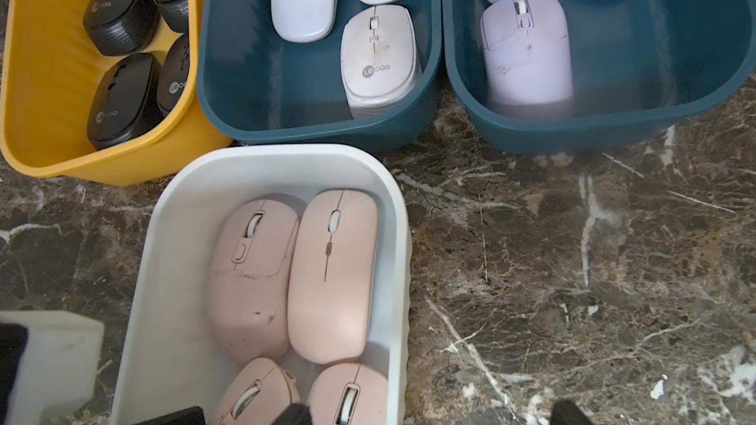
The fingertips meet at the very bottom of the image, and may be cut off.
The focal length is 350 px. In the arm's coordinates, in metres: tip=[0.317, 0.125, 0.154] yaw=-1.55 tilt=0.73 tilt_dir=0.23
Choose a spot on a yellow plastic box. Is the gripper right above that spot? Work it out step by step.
Yellow plastic box: pixel (38, 70)
Spot straight below the gripper: (471, 359)
Gap right in the image ≈ -0.337 m
Gap up in the image ≈ 0.201 m
Image right, in the arm's axes = (cos(yaw), sin(yaw)) = (cos(-1.55), sin(-1.55)) = (0.021, -1.000)
Image up, in the arm's axes = (-sin(yaw), cos(yaw)) = (1.000, 0.021)
Move = gap right × image right + gap up × image up = -0.337 × (0.021, -1.000) + 0.201 × (1.000, 0.021) = (0.194, 0.341) m
Target = tip + move = (0.317, 0.125) + (0.194, 0.341) = (0.511, 0.466) m
Length of the move = √(0.194² + 0.341²) = 0.392 m
Lined up (within 0.02 m)? 0.392 ≥ 0.02, so no
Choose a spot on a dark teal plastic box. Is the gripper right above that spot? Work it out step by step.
Dark teal plastic box: pixel (232, 86)
Spot straight below the gripper: (471, 359)
Gap right in the image ≈ -0.165 m
Gap up in the image ≈ 0.175 m
Image right, in the arm's axes = (cos(yaw), sin(yaw)) = (cos(-1.55), sin(-1.55)) = (0.021, -1.000)
Image up, in the arm's axes = (-sin(yaw), cos(yaw)) = (1.000, 0.021)
Move = gap right × image right + gap up × image up = -0.165 × (0.021, -1.000) + 0.175 × (1.000, 0.021) = (0.172, 0.169) m
Target = tip + move = (0.317, 0.125) + (0.172, 0.169) = (0.489, 0.294) m
Length of the move = √(0.172² + 0.169²) = 0.241 m
Lined up (within 0.02 m)? 0.241 ≥ 0.02, so no
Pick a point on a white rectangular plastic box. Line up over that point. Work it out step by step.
White rectangular plastic box: pixel (277, 154)
Spot straight below the gripper: (471, 359)
Gap right in the image ≈ -0.113 m
Gap up in the image ≈ 0.115 m
Image right, in the arm's axes = (cos(yaw), sin(yaw)) = (cos(-1.55), sin(-1.55)) = (0.021, -1.000)
Image up, in the arm's axes = (-sin(yaw), cos(yaw)) = (1.000, 0.021)
Move = gap right × image right + gap up × image up = -0.113 × (0.021, -1.000) + 0.115 × (1.000, 0.021) = (0.113, 0.115) m
Target = tip + move = (0.317, 0.125) + (0.113, 0.115) = (0.430, 0.240) m
Length of the move = √(0.113² + 0.115²) = 0.161 m
Lined up before moving (within 0.02 m)? 0.161 ≥ 0.02, so no
